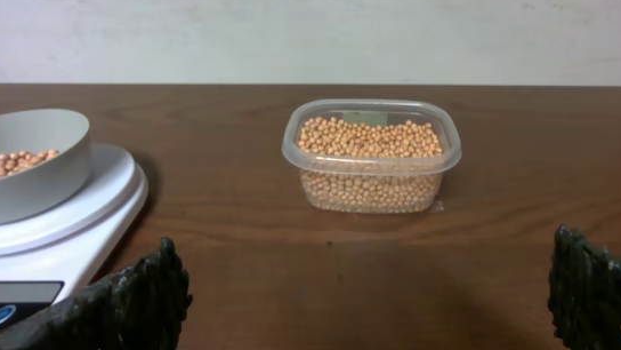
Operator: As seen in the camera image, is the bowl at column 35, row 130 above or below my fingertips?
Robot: above
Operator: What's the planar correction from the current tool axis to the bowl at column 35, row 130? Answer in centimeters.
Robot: left: 30 cm and down: 6 cm
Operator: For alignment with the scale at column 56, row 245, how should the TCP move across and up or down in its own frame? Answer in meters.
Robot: left: 0.24 m and down: 0.12 m
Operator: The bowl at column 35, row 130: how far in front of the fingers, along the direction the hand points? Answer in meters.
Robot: ~0.24 m
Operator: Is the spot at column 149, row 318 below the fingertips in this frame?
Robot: yes
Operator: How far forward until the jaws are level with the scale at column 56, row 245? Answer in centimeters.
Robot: ~15 cm
